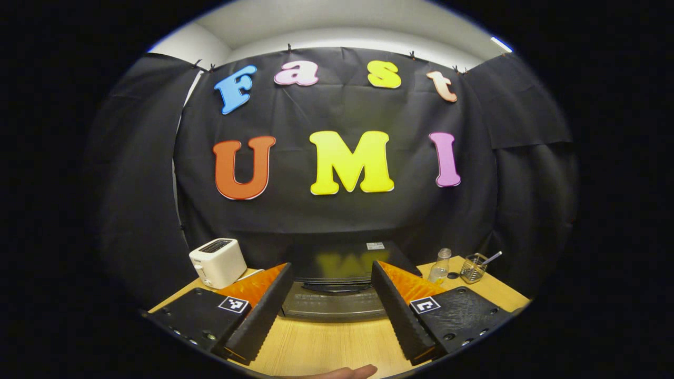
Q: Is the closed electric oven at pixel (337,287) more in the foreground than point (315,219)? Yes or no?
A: yes
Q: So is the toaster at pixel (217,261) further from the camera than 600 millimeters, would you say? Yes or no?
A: no
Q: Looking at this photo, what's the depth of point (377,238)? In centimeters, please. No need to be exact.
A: around 63 centimeters
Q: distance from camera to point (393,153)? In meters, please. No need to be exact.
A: around 0.65 meters
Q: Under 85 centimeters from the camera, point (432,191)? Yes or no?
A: yes
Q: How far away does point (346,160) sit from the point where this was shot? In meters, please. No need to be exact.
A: around 0.64 meters
